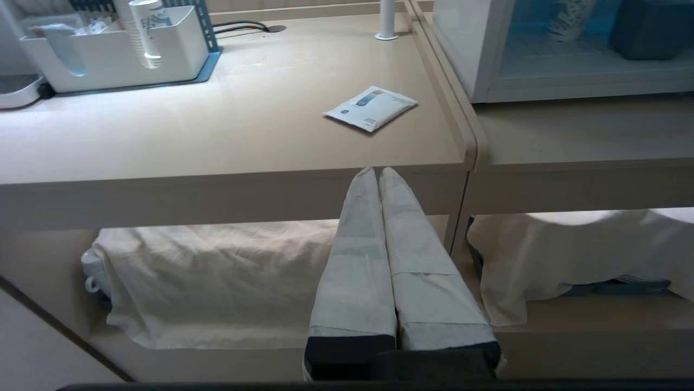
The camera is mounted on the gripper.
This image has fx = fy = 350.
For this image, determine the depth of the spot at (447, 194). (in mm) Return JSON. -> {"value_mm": 515}
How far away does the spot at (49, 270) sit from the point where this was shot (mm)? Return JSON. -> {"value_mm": 773}
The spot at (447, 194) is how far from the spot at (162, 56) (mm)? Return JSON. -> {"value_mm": 586}
